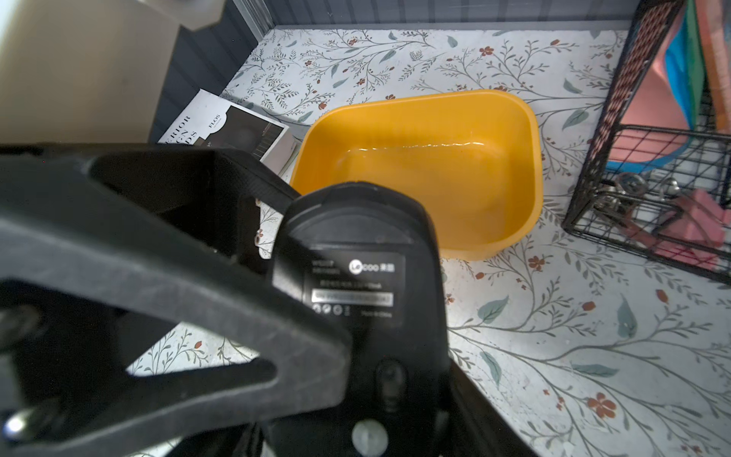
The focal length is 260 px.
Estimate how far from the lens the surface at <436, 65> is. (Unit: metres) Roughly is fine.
I'd estimate 0.40 metres.
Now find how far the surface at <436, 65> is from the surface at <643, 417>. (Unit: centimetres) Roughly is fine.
Best guess: 42 centimetres.
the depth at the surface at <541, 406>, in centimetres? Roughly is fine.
Its depth is about 20 centimetres.
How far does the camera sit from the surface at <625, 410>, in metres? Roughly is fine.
It's roughly 0.19 metres from the lens.
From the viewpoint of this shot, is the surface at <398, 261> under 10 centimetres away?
Yes
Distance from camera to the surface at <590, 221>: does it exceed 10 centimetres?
Yes
